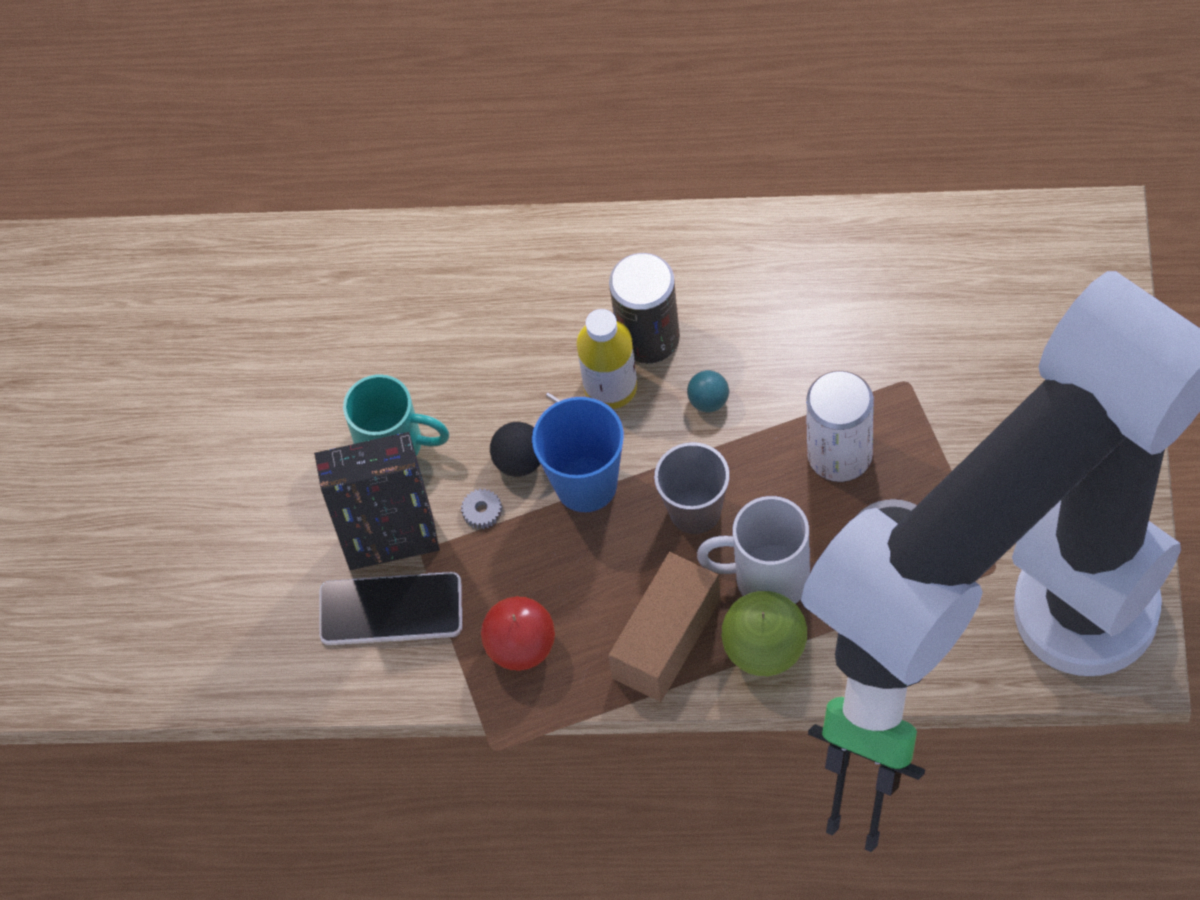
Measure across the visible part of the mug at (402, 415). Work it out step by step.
Real size ≈ 10.6 cm
Edges: (343, 404), (442, 423)
Apparent size = √((442 - 343)² + (423 - 404)²) = 101 px
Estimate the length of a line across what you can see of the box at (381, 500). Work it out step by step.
Real size ≈ 9.6 cm
Edges: (329, 512), (425, 490)
Apparent size = √((425 - 329)² + (512 - 490)²) = 98 px
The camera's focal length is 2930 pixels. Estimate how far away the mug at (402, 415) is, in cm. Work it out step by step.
Depth = focal length · real size / apparent size = 2930 · 10.6 / 101 = 307.5 cm
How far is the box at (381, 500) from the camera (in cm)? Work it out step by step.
Depth = focal length · real size / apparent size = 2930 · 9.6 / 98 = 287.0 cm
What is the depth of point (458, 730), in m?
2.90
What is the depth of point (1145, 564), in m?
2.71
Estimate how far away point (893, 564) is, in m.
2.52
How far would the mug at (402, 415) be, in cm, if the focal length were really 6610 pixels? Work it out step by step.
Depth = focal length · real size / apparent size = 6610 · 10.6 / 101 = 693.7 cm
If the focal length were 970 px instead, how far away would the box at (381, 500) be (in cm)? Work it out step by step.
Depth = focal length · real size / apparent size = 970 · 9.6 / 98 = 95.0 cm
